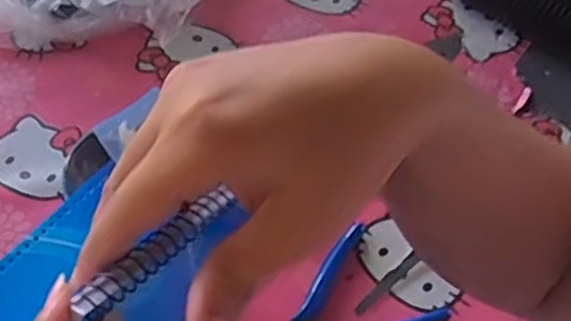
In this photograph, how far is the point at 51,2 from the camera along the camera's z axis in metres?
0.570

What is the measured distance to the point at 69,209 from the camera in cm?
40.9

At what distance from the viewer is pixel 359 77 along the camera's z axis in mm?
228

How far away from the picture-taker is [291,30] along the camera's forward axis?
0.657 meters

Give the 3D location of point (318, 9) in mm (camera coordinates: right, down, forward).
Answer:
(29, -143, 677)

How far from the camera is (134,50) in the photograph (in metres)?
0.607

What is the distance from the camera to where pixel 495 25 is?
2.229 ft

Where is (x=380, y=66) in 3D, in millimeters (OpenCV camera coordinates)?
(29, -30, 233)

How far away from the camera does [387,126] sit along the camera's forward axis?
233 mm

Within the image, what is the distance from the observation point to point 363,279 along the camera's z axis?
0.515 metres

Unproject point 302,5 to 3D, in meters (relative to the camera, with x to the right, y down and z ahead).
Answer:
(0.014, -0.147, 0.678)

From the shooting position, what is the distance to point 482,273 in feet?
1.158

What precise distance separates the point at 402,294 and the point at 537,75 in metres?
0.257
